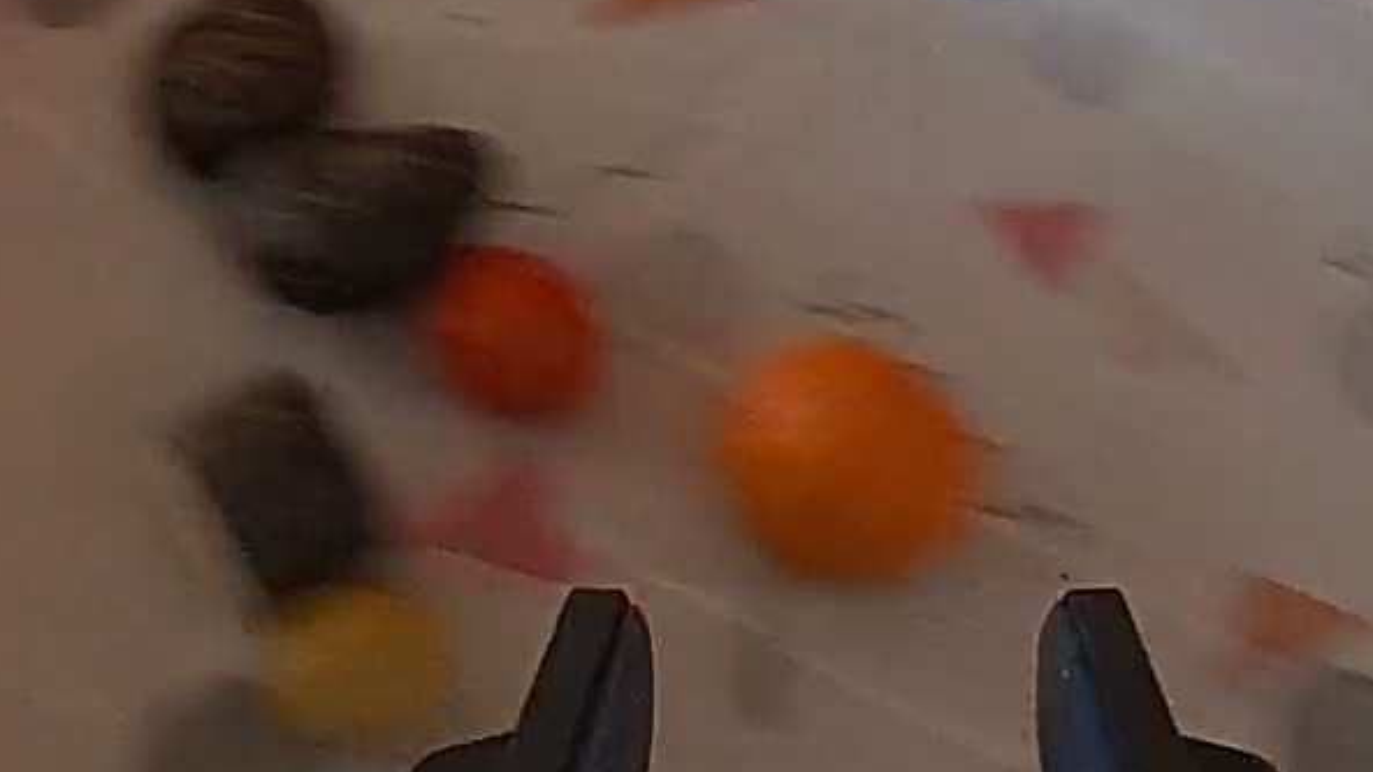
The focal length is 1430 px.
**Suppose the orange fruit located at (x=840, y=446) and the small yellow fruit located at (x=362, y=664) swapped positions. From the camera's view, which side of the small yellow fruit located at (x=362, y=664) would the orange fruit located at (x=840, y=446) sit on, right or left?**
left

**To shift a digital zoom from framing the small yellow fruit located at (x=362, y=664) to framing the orange fruit located at (x=840, y=446), which horizontal direction must the view pan in the image, right or left?**
right

**If the photo were a map with north at the top, would the small yellow fruit located at (x=362, y=664) be south of the orange fruit located at (x=840, y=446)?**
yes

